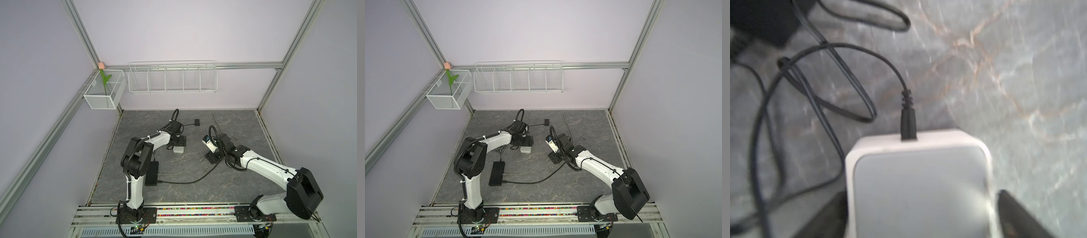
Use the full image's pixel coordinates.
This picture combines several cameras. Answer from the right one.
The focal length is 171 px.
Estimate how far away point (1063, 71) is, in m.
0.125
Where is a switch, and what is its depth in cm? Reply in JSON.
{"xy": [919, 192], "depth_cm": 8.1}
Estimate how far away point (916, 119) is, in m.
0.106
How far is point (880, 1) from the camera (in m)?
0.099
